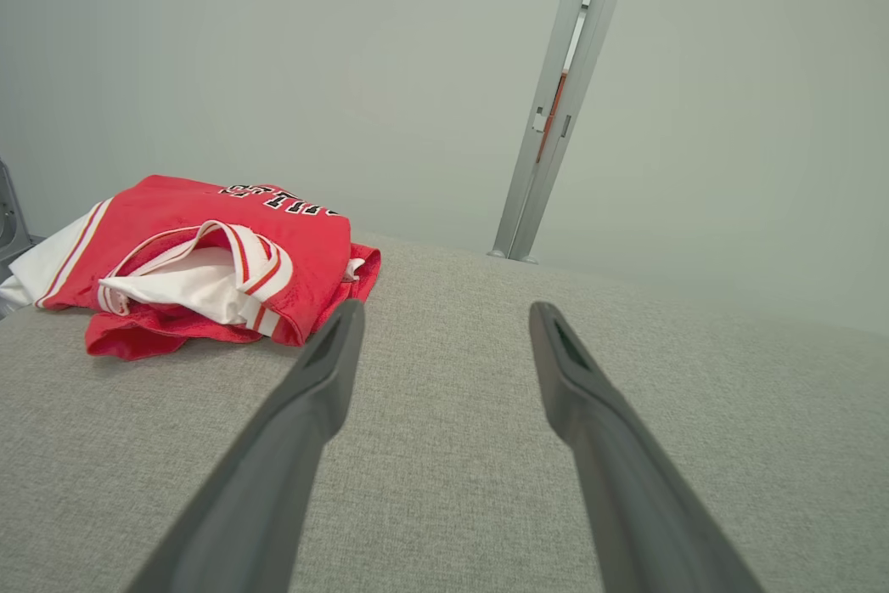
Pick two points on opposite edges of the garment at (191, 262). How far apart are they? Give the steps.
True span ≈ 28.4 cm
Edges: (8, 278), (373, 248)
Span in pixels = √((373 - 8)² + (278 - 248)²) = 366 px
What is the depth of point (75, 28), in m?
0.63
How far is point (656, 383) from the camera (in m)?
0.32
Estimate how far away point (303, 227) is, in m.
0.34
